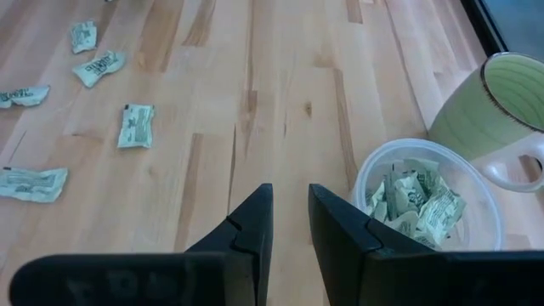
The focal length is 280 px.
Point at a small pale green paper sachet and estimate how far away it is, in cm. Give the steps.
Position in the image: (134, 136)
Edge pixels: (122, 125), (151, 127)
Span in pixels = √((151 − 122)² + (127 − 125)²) = 29 px
Real span ≈ 2.9 cm
Distance = focal length × real span / span in pixels = 280 × 2.9 / 29 = 28.0 cm
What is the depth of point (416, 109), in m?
0.345
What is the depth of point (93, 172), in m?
0.265
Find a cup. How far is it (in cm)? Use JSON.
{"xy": [488, 124], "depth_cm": 23.3}
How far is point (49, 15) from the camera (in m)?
0.352
